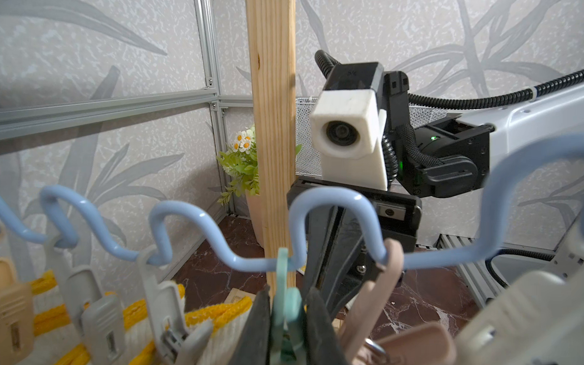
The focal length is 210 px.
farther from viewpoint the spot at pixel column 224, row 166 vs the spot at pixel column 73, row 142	The spot at pixel column 224, row 166
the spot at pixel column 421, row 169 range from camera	21 centimeters
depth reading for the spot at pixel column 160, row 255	10 centimeters
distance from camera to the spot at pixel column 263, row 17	20 centimeters
